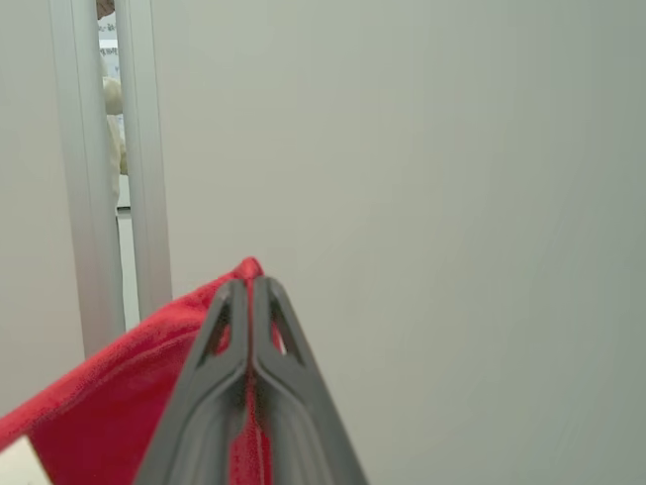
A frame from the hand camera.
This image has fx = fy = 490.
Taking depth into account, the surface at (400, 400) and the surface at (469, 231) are 7 inches apart.
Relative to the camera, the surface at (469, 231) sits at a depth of 19 inches.
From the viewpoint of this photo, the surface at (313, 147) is 18 inches away.
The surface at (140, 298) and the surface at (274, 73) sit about 10 inches from each other.
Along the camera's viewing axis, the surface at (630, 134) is 20 inches out.
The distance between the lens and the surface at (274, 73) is 18 inches.
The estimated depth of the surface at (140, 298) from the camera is 17 inches.
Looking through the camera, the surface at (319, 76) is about 18 inches away.
